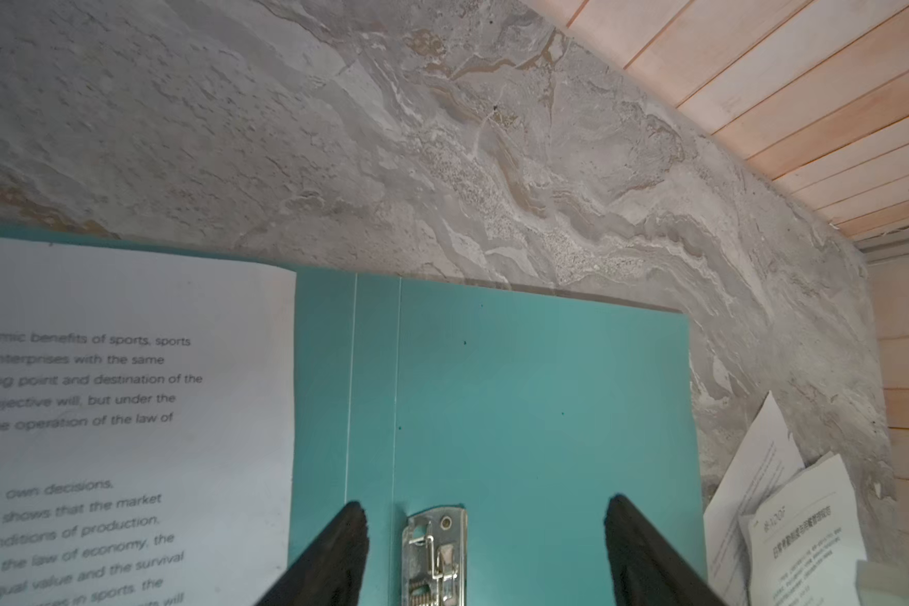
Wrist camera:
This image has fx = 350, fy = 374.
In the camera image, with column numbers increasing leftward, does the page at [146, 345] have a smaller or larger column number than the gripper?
Larger

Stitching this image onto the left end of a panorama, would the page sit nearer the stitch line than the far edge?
No

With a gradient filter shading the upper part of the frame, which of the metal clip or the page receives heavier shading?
The page

